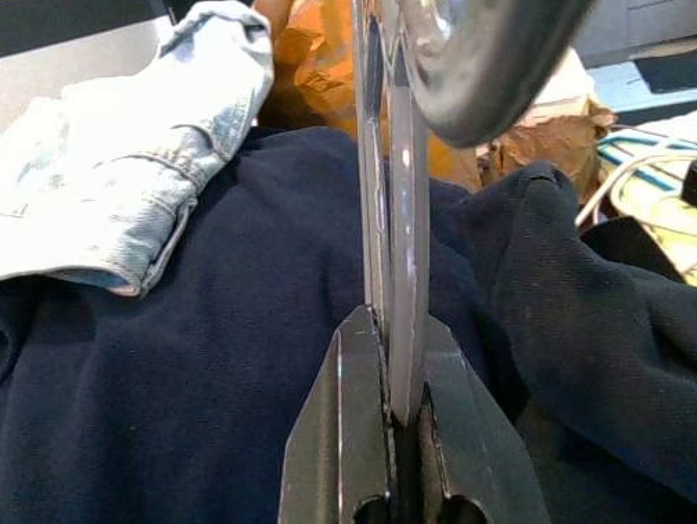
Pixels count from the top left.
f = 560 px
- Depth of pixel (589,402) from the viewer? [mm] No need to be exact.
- 179 millimeters
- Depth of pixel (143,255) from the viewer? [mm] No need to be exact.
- 253 millimeters
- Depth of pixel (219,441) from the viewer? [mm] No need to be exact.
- 219 millimeters
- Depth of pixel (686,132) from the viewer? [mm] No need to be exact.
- 592 millimeters
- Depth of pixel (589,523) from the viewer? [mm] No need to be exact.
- 184 millimeters
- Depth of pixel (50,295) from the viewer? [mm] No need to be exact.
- 258 millimeters
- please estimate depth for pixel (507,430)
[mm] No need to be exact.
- 73 millimeters
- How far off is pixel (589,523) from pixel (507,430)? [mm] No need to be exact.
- 138 millimeters
